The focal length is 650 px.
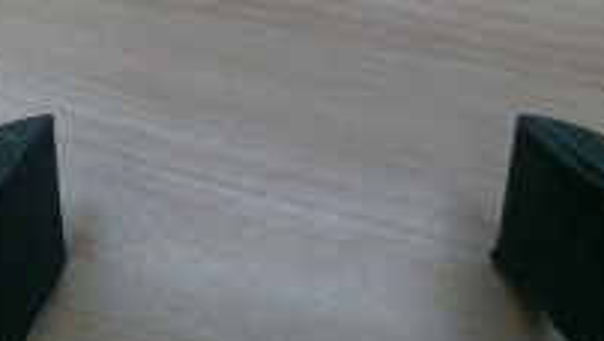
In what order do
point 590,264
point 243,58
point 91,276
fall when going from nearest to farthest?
point 590,264, point 91,276, point 243,58

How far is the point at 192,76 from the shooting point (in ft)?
0.393

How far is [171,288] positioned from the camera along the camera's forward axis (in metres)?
0.103

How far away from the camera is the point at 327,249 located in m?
0.109

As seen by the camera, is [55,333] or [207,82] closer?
[55,333]

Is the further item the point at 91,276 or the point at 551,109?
the point at 551,109

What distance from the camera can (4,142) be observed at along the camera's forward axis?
0.258 ft

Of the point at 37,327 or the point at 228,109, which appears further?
the point at 228,109

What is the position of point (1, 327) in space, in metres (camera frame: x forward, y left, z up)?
(0.070, 0.033, -0.018)

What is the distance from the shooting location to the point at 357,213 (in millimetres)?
112

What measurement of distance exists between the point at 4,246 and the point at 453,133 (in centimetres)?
8.0

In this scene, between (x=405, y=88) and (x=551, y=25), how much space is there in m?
0.035

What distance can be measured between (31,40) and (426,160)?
77mm

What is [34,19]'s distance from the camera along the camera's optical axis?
0.121 meters

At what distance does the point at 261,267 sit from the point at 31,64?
0.190ft

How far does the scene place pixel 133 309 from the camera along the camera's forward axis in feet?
0.331

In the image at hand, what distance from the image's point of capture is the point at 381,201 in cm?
11.4

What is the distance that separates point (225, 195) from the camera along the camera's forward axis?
0.111 meters

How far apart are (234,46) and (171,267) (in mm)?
45

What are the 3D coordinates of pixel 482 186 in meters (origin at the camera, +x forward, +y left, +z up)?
(0.118, -0.031, -0.003)

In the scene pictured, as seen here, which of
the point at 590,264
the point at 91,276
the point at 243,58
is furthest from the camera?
the point at 243,58

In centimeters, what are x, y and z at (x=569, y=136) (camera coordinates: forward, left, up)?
(8.7, -3.4, 0.5)
